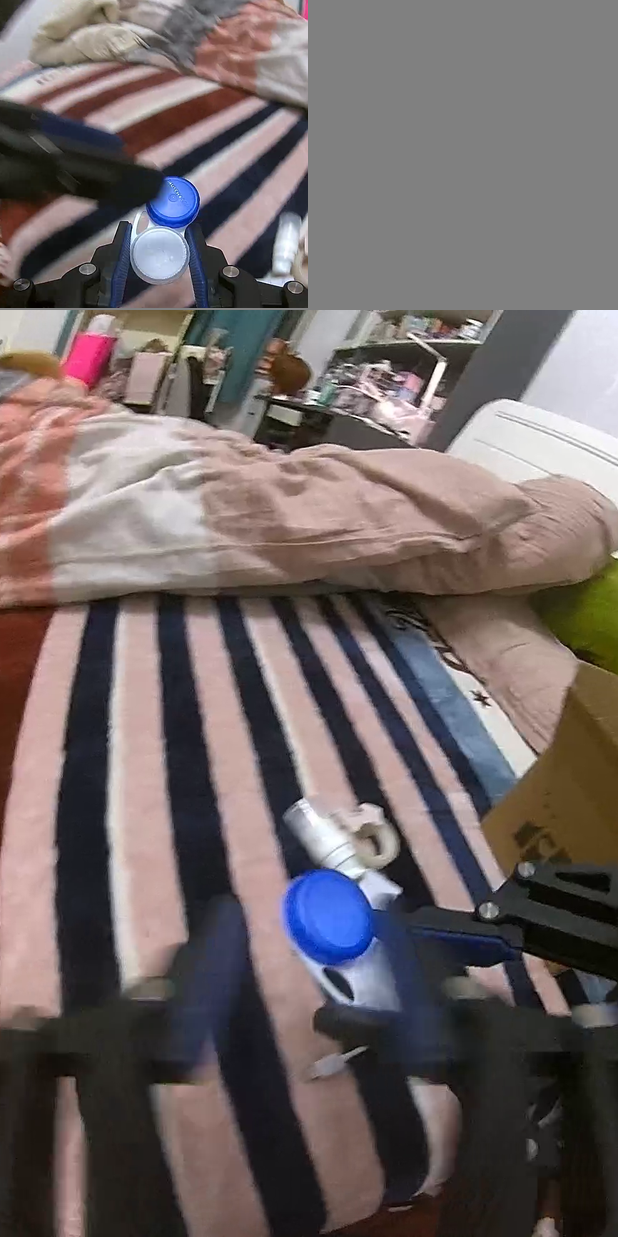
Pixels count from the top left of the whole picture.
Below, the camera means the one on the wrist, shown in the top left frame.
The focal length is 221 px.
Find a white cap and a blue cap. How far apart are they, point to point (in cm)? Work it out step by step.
White cap: at (160, 255), depth ≈ 10.3 cm
Blue cap: at (174, 203), depth ≈ 11.2 cm
Difference in the image plane ≈ 2.6 cm
Depth difference = 11.2 − 10.3 = 0.9 cm
Straight-line distance = √(difference in the image plane² + depth difference²) = √(2.6² + 0.9²) = 2.8 cm
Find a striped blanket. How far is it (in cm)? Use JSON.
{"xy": [263, 187], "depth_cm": 23.4}
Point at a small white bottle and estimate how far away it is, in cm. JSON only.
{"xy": [286, 244], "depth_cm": 16.6}
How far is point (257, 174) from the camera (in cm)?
24.9
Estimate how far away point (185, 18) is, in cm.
50.2
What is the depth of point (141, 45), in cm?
54.6
